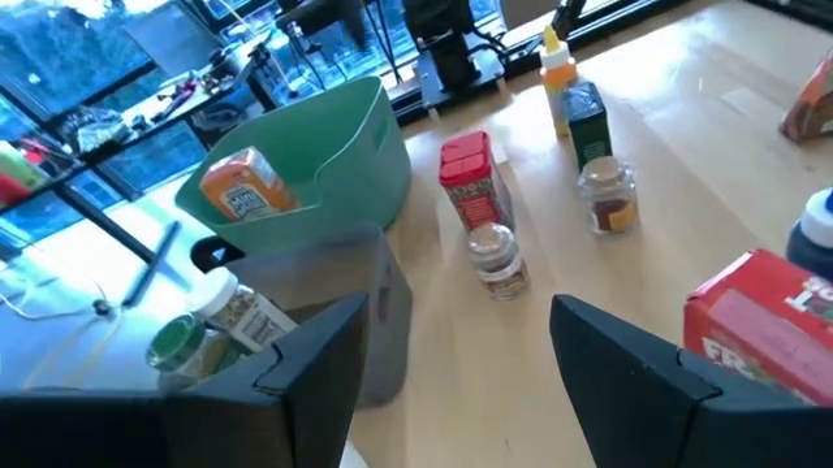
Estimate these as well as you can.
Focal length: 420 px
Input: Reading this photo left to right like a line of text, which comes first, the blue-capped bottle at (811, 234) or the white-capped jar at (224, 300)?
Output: The white-capped jar
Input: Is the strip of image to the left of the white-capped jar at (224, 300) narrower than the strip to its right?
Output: Yes
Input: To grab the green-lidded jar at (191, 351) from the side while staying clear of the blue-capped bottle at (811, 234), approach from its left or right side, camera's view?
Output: Left
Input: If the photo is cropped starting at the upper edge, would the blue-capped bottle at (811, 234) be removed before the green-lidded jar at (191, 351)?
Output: Yes
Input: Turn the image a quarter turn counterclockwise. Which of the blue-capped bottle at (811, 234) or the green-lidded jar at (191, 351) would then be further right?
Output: The green-lidded jar
